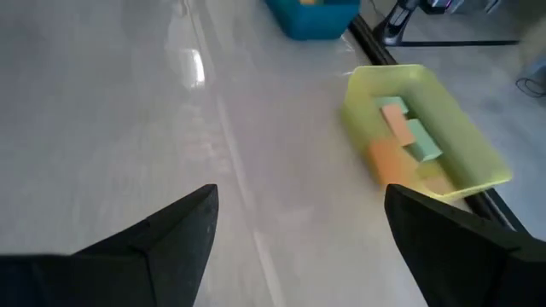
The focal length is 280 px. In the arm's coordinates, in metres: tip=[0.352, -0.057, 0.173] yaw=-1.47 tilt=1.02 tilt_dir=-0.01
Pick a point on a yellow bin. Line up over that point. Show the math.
Yellow bin: at (471, 165)
Going straight down, the gripper lands at: (245, 291)
Offset right in the image ≈ 0.267 m
Offset up in the image ≈ 0.146 m
Image right, in the arm's axes = (cos(yaw), sin(yaw)) = (cos(-1.47), sin(-1.47)) = (0.101, -0.995)
Image up, in the arm's axes = (-sin(yaw), cos(yaw)) = (0.995, 0.101)
Move = offset right · image right + offset up · image up = 0.267 · (0.101, -0.995) + 0.146 · (0.995, 0.101) = (0.172, -0.251) m
Target = tip + move = (0.352, -0.057) + (0.172, -0.251) = (0.524, -0.308) m
Length of the move = √(0.172² + (-0.251)²) = 0.304 m
Lined up to begin with (within 0.02 m)? 0.304 ≥ 0.02, so no
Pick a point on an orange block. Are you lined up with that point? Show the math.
Orange block: at (391, 111)
Going straight down, the gripper lands at: (245, 291)
Offset right in the image ≈ 0.181 m
Offset up in the image ≈ 0.225 m
Image right, in the arm's axes = (cos(yaw), sin(yaw)) = (cos(-1.47), sin(-1.47)) = (0.101, -0.995)
Image up, in the arm's axes = (-sin(yaw), cos(yaw)) = (0.995, 0.101)
Move = offset right · image right + offset up · image up = 0.181 · (0.101, -0.995) + 0.225 · (0.995, 0.101) = (0.242, -0.157) m
Target = tip + move = (0.352, -0.057) + (0.242, -0.157) = (0.594, -0.214) m
Length of the move = √(0.242² + (-0.157)²) = 0.288 m
Lined up (within 0.02 m)? 0.288 ≥ 0.02, so no
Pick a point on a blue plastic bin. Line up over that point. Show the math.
Blue plastic bin: at (316, 21)
Going straight down, the gripper lands at: (245, 291)
Offset right in the image ≈ 0.084 m
Offset up in the image ≈ 0.393 m
Image right, in the arm's axes = (cos(yaw), sin(yaw)) = (cos(-1.47), sin(-1.47)) = (0.101, -0.995)
Image up, in the arm's axes = (-sin(yaw), cos(yaw)) = (0.995, 0.101)
Move = offset right · image right + offset up · image up = 0.084 · (0.101, -0.995) + 0.393 · (0.995, 0.101) = (0.400, -0.044) m
Target = tip + move = (0.352, -0.057) + (0.400, -0.044) = (0.752, -0.101) m
Length of the move = √(0.400² + (-0.044)²) = 0.402 m
Lined up to begin with (within 0.02 m)? 0.402 ≥ 0.02, so no
